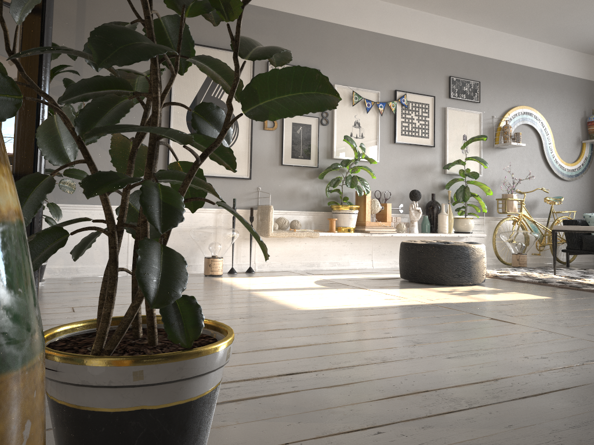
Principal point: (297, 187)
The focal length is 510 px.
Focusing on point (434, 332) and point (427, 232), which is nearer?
point (434, 332)

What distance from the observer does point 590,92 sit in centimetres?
744

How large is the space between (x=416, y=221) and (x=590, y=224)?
2281mm

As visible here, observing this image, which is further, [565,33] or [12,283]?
[565,33]

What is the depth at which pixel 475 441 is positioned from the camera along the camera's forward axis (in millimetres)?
1203

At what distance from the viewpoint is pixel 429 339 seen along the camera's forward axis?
2.25 meters

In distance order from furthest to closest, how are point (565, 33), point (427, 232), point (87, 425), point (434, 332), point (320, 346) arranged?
point (565, 33), point (427, 232), point (434, 332), point (320, 346), point (87, 425)

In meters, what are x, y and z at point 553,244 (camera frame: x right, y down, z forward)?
(2.51, 0.56, 5.02)

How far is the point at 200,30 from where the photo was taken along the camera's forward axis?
482cm

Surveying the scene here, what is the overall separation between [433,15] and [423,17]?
159 mm

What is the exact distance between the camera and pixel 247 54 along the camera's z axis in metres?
1.09

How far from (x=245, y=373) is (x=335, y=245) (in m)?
3.73

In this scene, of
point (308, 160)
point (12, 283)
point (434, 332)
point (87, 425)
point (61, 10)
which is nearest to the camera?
point (12, 283)

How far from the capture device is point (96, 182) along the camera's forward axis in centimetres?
84

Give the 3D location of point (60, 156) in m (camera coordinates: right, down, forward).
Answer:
(-0.58, -0.08, 1.25)

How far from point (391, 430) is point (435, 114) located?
5231 millimetres

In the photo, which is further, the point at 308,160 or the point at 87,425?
the point at 308,160

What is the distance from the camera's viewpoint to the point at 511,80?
6705mm

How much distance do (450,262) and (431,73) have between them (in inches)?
110

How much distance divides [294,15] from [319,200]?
1918mm

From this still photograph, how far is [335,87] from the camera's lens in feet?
17.8

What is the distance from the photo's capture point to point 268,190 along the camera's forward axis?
5066mm

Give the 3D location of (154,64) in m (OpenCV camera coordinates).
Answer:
(-0.27, -0.23, 0.97)
